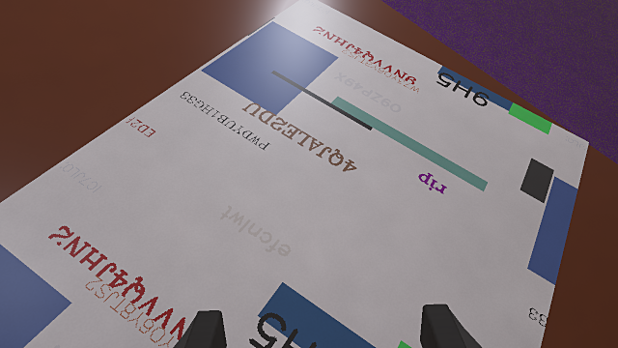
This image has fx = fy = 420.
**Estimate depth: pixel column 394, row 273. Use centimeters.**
17.8cm

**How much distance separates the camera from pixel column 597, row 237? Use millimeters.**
212mm

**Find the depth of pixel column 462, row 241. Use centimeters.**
19.5cm

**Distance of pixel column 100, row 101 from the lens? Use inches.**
8.1in

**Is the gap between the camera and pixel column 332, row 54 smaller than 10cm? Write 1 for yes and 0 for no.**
0

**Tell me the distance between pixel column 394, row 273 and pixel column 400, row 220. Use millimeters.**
27mm

